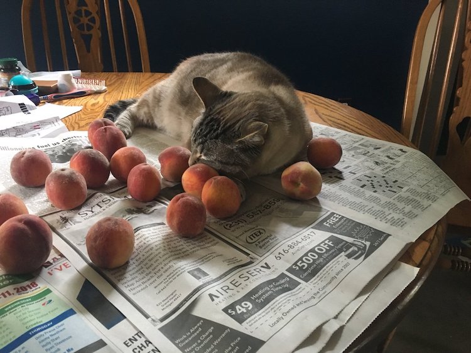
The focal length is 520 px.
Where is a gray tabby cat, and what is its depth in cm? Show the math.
Location: (225, 114)
Opposite edges: (110, 106), (310, 129)
Span in the image = √((310 − 110)² + (129 − 106)²) = 201 px
Actual span ≈ 37.8 cm
Distance from the camera = focal length × actual span ÷ span in the image = 520 × 37.8 ÷ 201 = 97.8 cm
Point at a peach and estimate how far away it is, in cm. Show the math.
Location: (110, 242)
Opposite edges: (98, 266), (122, 218)
Span in the image = √((122 − 98)² + (266 − 218)²) = 54 px
Actual span ≈ 7.0 cm
Distance from the camera = focal length × actual span ÷ span in the image = 520 × 7.0 ÷ 54 = 67.4 cm
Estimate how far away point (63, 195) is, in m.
0.779
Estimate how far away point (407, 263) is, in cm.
68.9
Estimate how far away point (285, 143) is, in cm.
93.7
